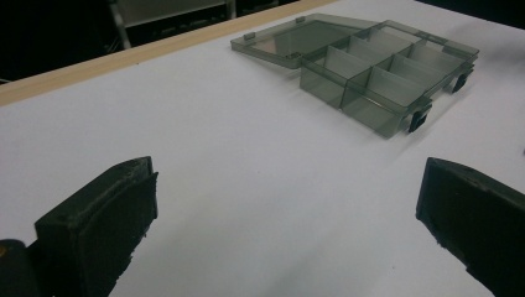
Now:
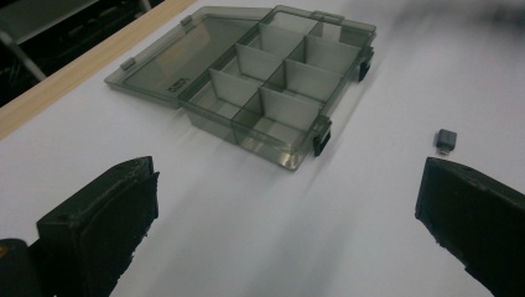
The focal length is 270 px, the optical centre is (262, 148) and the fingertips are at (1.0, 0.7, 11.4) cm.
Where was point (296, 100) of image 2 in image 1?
[405, 81]
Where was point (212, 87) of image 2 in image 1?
[323, 63]
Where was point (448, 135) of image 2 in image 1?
out of view
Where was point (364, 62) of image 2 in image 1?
[463, 75]
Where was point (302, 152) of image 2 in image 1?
[399, 125]
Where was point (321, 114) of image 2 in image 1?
[424, 96]
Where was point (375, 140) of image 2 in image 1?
[464, 137]
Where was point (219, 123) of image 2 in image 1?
[335, 82]
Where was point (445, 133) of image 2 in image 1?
out of view
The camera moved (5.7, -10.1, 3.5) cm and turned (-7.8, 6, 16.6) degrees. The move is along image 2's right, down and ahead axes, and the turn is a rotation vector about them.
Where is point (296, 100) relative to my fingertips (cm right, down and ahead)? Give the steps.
Same point in image 1: (405, 81)
Lens distortion: small
With the camera's turn undone = (405, 81) rotated by (7.8, -6, -16.6) degrees = (347, 10)
Parallax in y = 10 − 100 = -90 px
Pixels from centre = 10 − 148 = -138 px
Depth = (focal length × move down − pixels from centre × move ahead) / parallax = (270 × (-10.1) − (-138) × 3.5) / (-90) = (-2727 − (-483)) / (-90) = -2244 / (-90) = 24.9 cm
Right of the camera = (x − centre x) × depth / focal length = (296 − 262) × 24.9 / 270 = 3.1 cm
Down from the camera = (y − centre y) × depth / focal length = (100 − 148) × 24.9 / 270 = -4.4 cm
From the fingertips = (right, down, depth) − fingertips = (3.1, -4.4, 24.9) − (1.0, 0.7, 11.4) = (2.1, -5.1, 13.5) cm
Between the fingers? no
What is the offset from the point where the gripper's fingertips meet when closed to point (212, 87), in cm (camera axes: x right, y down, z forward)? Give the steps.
Same point in image 1: (323, 63)
Lens distortion: small
With the camera's turn undone = (323, 63) rotated by (7.8, -6, -16.6) degrees = (264, 12)
Parallax in y = 12 − 87 = -75 px
Pixels from centre = 12 − 148 = -136 px
Depth = (focal length × move down − pixels from centre × move ahead) / parallax = (270 × (-10.1) − (-136) × 3.5) / (-75) = (-2727 − (-476)) / (-75) = -2251 / (-75) = 30.0 cm
Right of the camera = (x − centre x) × depth / focal length = (212 − 262) × 30.0 / 270 = -5.6 cm
Down from the camera = (y − centre y) × depth / focal length = (87 − 148) × 30.0 / 270 = -6.8 cm
From the fingertips = (right, down, depth) − fingertips = (-5.6, -6.8, 30.0) − (1.0, 0.7, 11.4) = (-6.6, -7.5, 18.6) cm
Between the fingers? no
